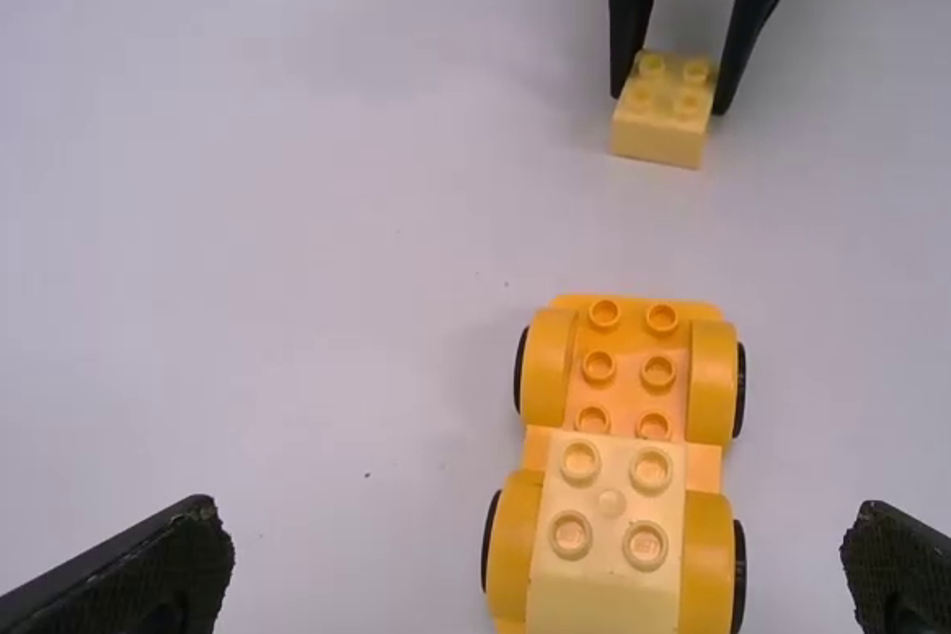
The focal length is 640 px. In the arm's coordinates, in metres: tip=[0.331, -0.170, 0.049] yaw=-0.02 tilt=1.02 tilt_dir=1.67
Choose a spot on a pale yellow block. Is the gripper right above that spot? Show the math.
Pale yellow block: at (607, 615)
Going straight down, the gripper lands at: (577, 579)
Offset right in the picture ≈ 0.005 m
Offset up in the picture ≈ -0.006 m
Picture right, in the arm's axes = (cos(yaw), sin(yaw)) = (cos(-0.02), sin(-0.02)) = (1.000, -0.020)
Picture up, in the arm's axes = (-sin(yaw), cos(yaw)) = (0.020, 1.000)
Move = offset right · picture right + offset up · picture up = 0.005 · (1.000, -0.020) + (-0.006) · (0.020, 1.000) = (0.005, -0.006) m
Target = tip + move = (0.331, -0.170) + (0.005, -0.006) = (0.336, -0.176) m
Distance to move = √(0.005² + (-0.006)²) = 0.008 m
Lined up (within 0.02 m)? 0.008 < 0.02, so yes
